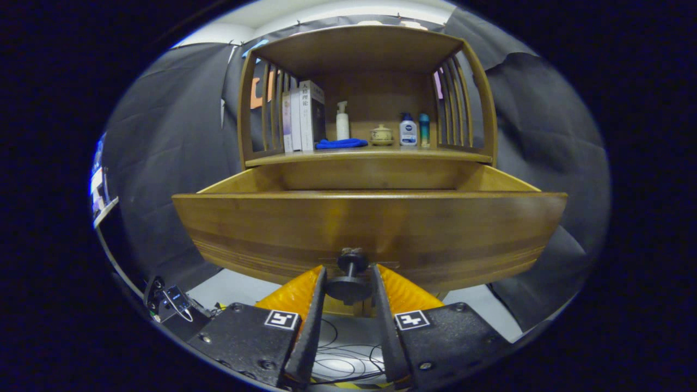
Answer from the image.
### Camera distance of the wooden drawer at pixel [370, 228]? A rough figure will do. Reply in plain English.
Around 13 centimeters.

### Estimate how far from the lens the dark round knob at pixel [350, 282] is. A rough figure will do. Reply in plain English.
I'd estimate 11 centimeters.

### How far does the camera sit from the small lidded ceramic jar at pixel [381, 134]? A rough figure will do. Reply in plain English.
53 centimeters, roughly.

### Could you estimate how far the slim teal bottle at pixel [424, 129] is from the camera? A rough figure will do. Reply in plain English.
55 centimeters, roughly.

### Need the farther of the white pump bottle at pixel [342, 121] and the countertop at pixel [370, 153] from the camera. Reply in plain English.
The white pump bottle, it's more distant.

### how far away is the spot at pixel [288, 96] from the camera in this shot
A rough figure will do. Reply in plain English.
I'd say 42 centimeters.

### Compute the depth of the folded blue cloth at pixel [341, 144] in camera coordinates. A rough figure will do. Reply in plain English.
49 centimeters from the camera.

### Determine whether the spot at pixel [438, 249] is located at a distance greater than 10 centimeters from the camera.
Yes.

